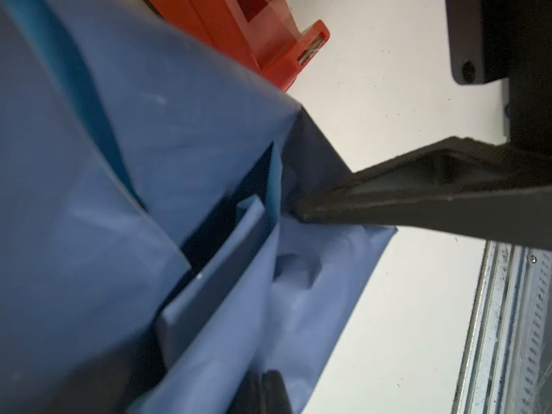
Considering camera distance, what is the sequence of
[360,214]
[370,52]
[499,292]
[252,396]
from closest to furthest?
[252,396] → [360,214] → [370,52] → [499,292]

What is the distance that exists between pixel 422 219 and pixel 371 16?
0.308 m

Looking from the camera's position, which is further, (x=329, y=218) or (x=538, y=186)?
(x=329, y=218)

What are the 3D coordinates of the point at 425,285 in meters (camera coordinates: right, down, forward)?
(0.149, 0.074, 0.337)

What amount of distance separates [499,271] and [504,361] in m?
0.093

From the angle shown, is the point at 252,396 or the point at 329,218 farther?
the point at 329,218

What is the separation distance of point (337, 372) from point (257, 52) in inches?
9.40

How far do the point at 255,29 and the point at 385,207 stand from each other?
15.5 centimetres

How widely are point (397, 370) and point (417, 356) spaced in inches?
1.11

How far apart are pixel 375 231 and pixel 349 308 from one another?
1.17 inches

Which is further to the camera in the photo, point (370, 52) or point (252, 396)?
point (370, 52)

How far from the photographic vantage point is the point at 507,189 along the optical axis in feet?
0.294

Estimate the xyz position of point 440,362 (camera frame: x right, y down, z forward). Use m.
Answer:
(0.163, 0.145, 0.335)

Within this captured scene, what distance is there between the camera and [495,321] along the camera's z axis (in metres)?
0.383

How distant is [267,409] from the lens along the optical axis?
77 millimetres

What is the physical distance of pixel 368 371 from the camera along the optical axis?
0.946 ft

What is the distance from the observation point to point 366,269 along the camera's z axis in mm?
127

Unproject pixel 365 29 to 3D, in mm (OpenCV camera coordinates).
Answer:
(90, -169, 334)

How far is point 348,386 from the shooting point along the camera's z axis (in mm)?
276

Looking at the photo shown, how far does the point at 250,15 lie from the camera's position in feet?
0.695

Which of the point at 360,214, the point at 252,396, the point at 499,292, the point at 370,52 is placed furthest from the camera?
the point at 499,292

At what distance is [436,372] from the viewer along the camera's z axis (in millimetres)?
330

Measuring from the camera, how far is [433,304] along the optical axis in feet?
1.114
